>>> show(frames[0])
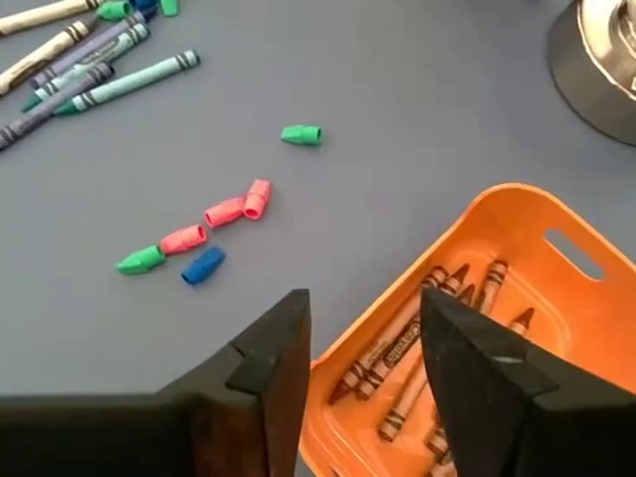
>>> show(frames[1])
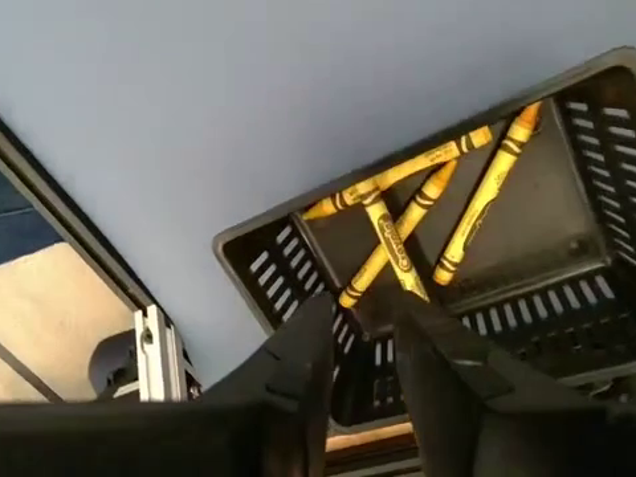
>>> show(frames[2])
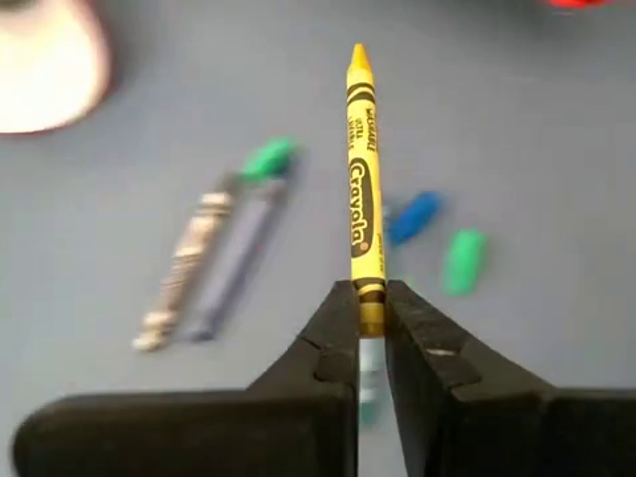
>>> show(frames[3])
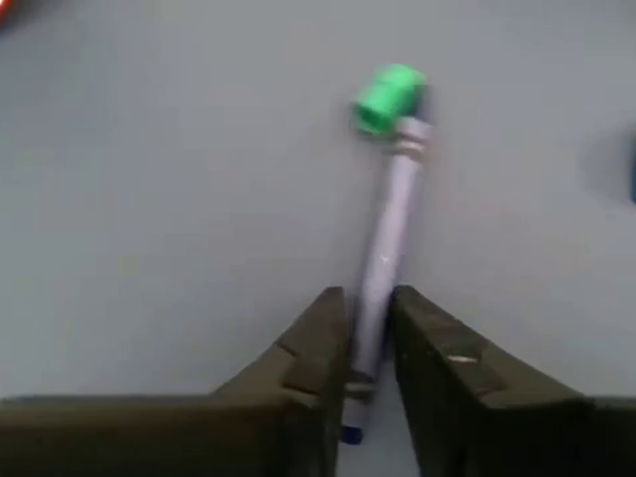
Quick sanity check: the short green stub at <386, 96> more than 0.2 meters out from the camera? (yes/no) no
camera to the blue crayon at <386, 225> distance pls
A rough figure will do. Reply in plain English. The depth is 0.10 meters.
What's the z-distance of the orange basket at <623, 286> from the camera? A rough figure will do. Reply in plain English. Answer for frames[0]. Somewhere near 0.19 meters.
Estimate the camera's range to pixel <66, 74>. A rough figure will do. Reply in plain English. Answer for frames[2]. Maybe 0.24 meters.
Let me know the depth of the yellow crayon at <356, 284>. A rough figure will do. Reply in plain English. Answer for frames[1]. 0.22 meters or so.
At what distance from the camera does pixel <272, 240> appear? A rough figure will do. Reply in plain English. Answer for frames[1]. I'd estimate 0.20 meters.
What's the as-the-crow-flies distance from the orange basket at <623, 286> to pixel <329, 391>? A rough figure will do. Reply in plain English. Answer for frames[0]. My estimate is 0.14 meters.
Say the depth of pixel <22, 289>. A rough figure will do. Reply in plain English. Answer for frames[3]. Maybe 0.10 meters.
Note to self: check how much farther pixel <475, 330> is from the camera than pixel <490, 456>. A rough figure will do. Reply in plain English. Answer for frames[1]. About 0.15 meters further away.
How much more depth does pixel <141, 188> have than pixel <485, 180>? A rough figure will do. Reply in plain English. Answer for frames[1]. Pixel <141, 188> is farther by 0.05 meters.
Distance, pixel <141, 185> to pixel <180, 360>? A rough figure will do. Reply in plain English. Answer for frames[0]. The distance is about 0.10 meters.
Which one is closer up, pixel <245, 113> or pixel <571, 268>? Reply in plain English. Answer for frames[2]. It's pixel <571, 268>.
